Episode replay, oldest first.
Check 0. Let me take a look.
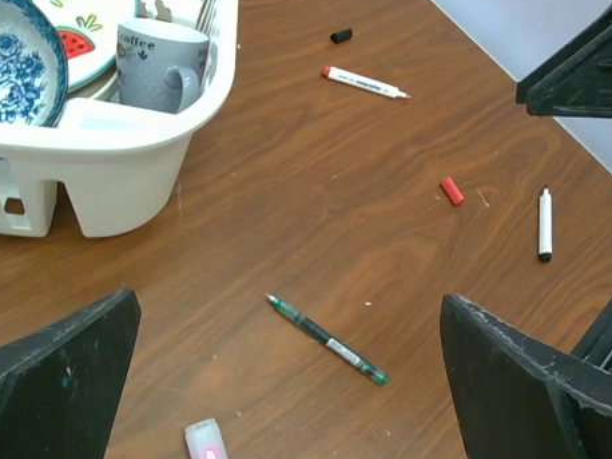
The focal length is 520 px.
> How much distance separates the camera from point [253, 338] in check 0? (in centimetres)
42.3 cm
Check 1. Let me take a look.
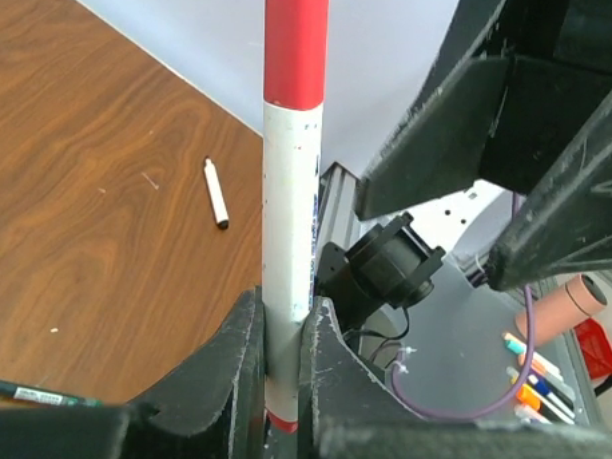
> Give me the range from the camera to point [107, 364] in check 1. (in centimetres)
41.3 cm
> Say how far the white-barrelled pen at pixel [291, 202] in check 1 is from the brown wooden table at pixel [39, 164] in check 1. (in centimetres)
46.0 cm
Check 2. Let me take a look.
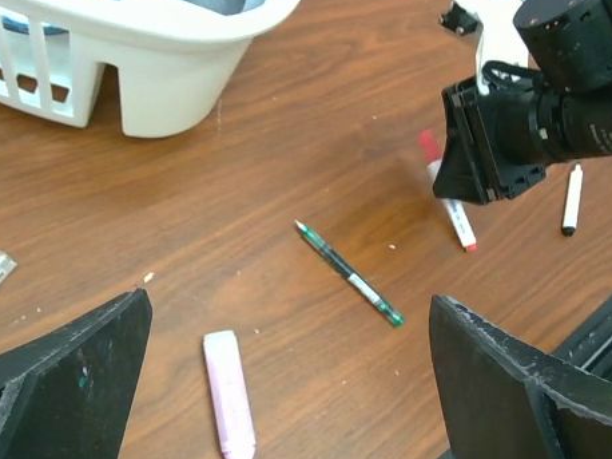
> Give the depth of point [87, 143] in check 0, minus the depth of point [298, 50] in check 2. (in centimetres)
-24.3 cm
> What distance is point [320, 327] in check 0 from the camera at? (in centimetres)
43.9 cm
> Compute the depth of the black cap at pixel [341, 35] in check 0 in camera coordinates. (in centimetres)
65.0 cm
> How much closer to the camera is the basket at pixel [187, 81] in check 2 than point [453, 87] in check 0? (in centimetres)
33.4 cm
